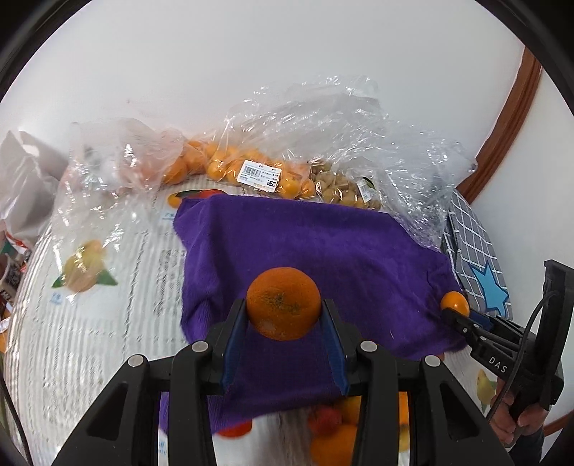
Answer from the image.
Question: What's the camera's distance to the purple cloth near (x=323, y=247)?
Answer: Maybe 27 centimeters.

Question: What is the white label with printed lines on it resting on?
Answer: It is on a clear plastic bag of small orange fruits.

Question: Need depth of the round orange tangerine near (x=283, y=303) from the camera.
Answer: About 10 centimeters from the camera.

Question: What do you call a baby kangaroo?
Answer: A joey

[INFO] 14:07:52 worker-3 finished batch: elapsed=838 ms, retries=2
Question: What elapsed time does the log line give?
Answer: The elapsed time is 838 ms.

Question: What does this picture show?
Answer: A gripper's two dark fingers are at a round orange fruit in front of a purple surface, with clear plastic bags of produce behind it.

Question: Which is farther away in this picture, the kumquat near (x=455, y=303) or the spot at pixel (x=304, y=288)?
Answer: The kumquat near (x=455, y=303), by depth.

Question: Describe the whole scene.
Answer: A large purple item sits on a white surface with a colorful pattern, and a round orange fruit is in front of it near two dark gripper fingers. Clear plastic bags, some with small orange fruits inside, lie along the back near a white wall. On the right, a hand holds another black device by a small orange fruit.

